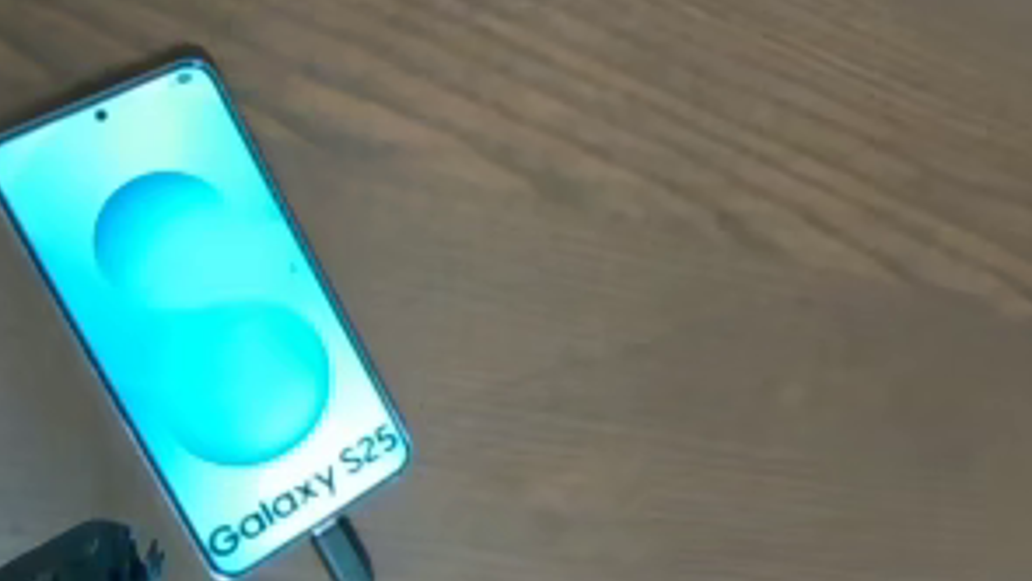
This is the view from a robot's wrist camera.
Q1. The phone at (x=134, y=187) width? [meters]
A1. 0.068 m.

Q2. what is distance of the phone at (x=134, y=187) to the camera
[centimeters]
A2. 33.0 cm.

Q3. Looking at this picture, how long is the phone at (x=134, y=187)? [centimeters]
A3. 14.4 cm.

